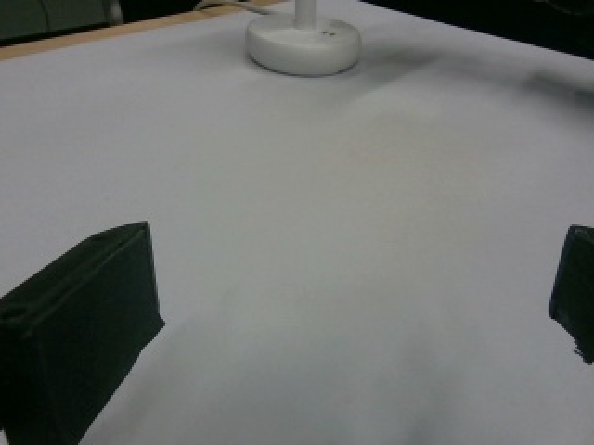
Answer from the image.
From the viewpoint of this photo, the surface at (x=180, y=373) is sixteen centimetres away.
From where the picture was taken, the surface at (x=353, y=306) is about nineteen centimetres away.
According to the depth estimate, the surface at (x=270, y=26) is forty centimetres from the camera.
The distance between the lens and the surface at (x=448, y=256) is twenty-one centimetres.
